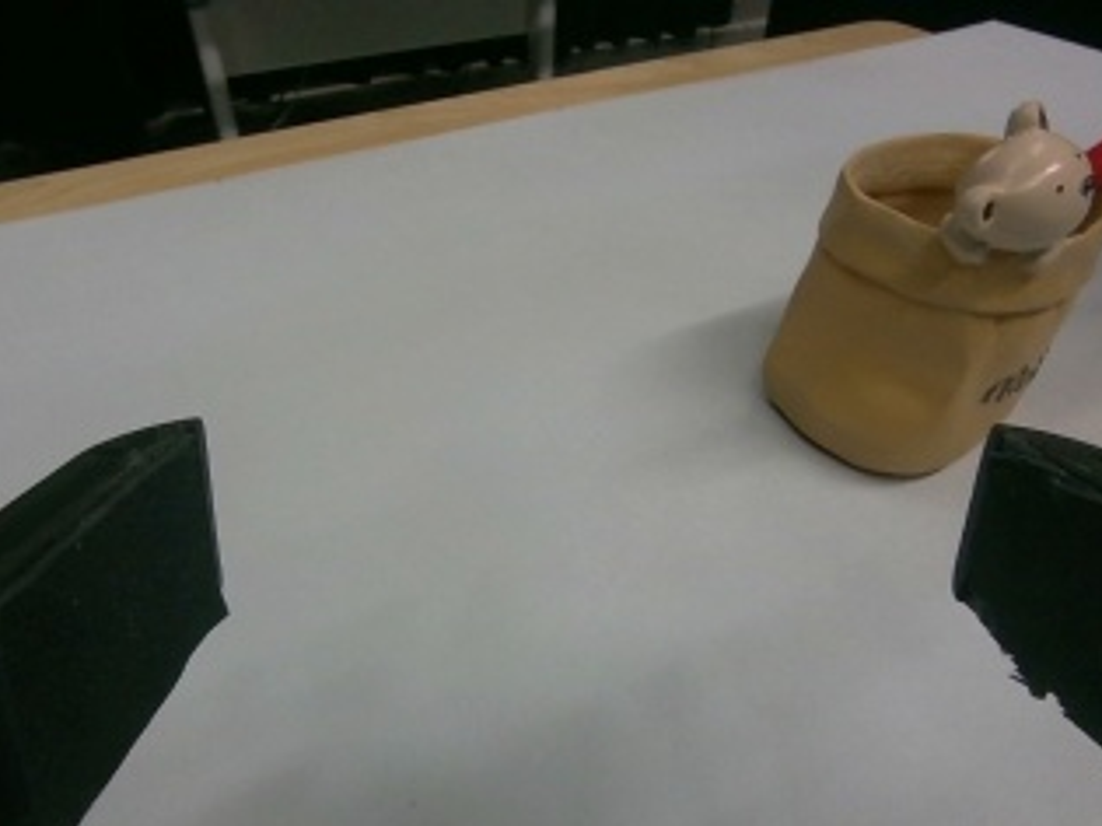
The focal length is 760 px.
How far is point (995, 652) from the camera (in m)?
0.190
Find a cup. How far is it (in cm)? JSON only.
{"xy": [907, 351], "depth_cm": 20.6}
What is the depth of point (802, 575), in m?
0.207
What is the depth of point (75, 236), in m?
0.339
